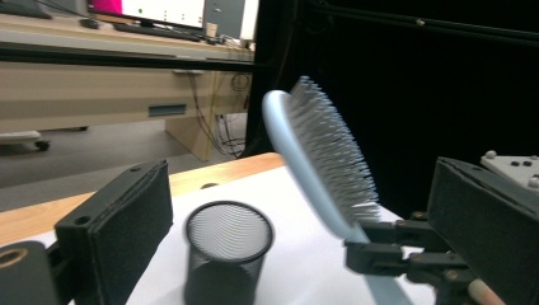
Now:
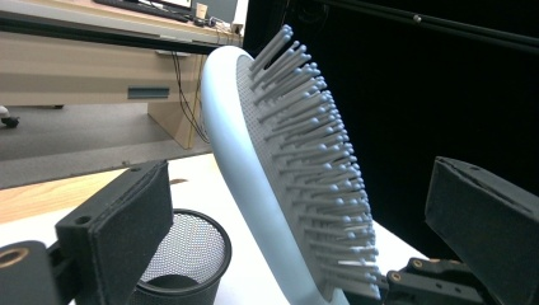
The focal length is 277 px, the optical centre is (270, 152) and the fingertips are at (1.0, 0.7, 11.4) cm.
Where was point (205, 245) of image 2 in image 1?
[249, 229]
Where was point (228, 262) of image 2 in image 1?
[272, 240]
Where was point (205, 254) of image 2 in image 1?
[250, 237]
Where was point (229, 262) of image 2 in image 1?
[273, 240]
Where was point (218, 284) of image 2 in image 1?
[263, 259]
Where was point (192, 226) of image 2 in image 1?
[236, 214]
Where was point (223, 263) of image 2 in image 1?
[267, 242]
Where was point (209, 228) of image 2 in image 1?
[252, 215]
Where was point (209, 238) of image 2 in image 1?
[253, 222]
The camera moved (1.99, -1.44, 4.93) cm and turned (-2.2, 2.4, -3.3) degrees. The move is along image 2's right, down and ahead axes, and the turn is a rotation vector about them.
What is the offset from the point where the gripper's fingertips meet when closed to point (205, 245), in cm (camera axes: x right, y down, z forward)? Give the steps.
Match in image 1: (249, 229)
Lens distortion: small
Without the rotation = (249, 229) rotated by (2.2, -2.4, 3.3) degrees = (233, 216)
Parallax in y = 216 - 245 = -29 px
Pixels from centre = 216 - 152 = 64 px
Depth = (focal length × move down - pixels from centre × move ahead) / parallax = (277 × (-1.44) - 64 × 4.93) / (-29) = (-398.88 - 315.52) / (-29) = -714.4 / (-29) = 24.6 cm
Right of the camera = (x - centre x) × depth / focal length = (205 - 270) × 24.6 / 277 = -5.8 cm
Down from the camera = (y - centre y) × depth / focal length = (245 - 152) × 24.6 / 277 = 8.3 cm
Offset = (right, down, depth) - fingertips = (-5.8, 8.3, 24.6) - (1.0, 0.7, 11.4) = (-6.8, 7.6, 13.2) cm
If I closed now, would that point be between the fingertips? no
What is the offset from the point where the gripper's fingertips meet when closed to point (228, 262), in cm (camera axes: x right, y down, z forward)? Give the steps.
Match in image 1: (272, 240)
Lens distortion: small
Without the rotation = (272, 240) rotated by (2.2, -2.4, 3.3) degrees = (256, 228)
Parallax in y = 228 - 262 = -34 px
Pixels from centre = 228 - 152 = 76 px
Depth = (focal length × move down - pixels from centre × move ahead) / parallax = (277 × (-1.44) - 76 × 4.93) / (-34) = (-398.88 - 374.68) / (-34) = -773.56 / (-34) = 22.8 cm
Right of the camera = (x - centre x) × depth / focal length = (228 - 270) × 22.8 / 277 = -3.5 cm
Down from the camera = (y - centre y) × depth / focal length = (262 - 152) × 22.8 / 277 = 9.1 cm
Offset = (right, down, depth) - fingertips = (-3.5, 9.1, 22.8) - (1.0, 0.7, 11.4) = (-4.5, 8.4, 11.4) cm
If I closed now, would that point be between the fingertips? no
